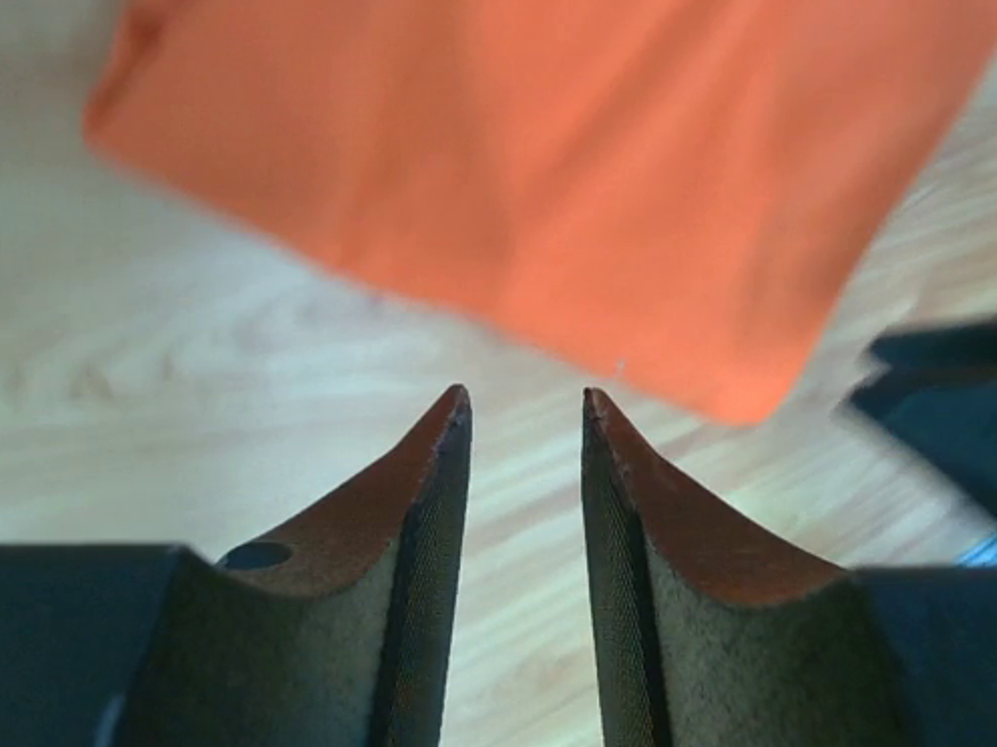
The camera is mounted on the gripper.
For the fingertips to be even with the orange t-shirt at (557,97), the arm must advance 76 mm.
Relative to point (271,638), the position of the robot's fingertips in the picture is higher.
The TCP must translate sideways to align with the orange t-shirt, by 7 mm right.
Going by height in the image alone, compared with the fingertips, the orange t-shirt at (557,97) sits higher.
